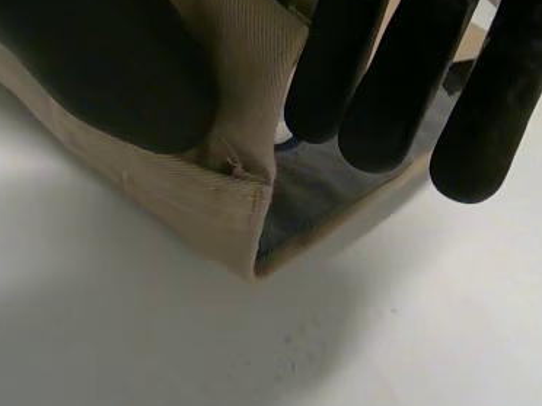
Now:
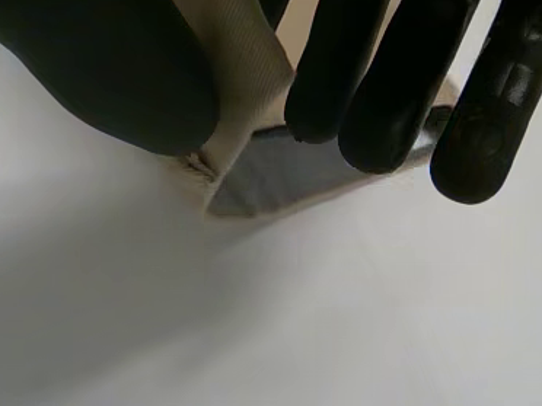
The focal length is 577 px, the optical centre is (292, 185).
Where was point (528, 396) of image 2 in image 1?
out of view
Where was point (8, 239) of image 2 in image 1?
out of view
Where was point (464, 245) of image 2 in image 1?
out of view
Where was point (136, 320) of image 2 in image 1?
out of view
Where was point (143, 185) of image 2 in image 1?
out of view
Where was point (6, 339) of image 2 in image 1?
out of view
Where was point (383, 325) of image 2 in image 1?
out of view
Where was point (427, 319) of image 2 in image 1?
out of view
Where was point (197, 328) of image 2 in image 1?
out of view
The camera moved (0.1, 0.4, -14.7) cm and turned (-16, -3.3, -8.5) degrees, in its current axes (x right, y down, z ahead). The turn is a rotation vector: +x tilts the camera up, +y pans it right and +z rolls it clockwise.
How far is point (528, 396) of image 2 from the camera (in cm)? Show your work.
Same point in image 1: out of view, so can't triangulate
Estimated depth ≈ 33.2 cm
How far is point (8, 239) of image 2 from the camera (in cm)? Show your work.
Same point in image 1: out of view, so can't triangulate
Estimated depth ≈ 21.1 cm
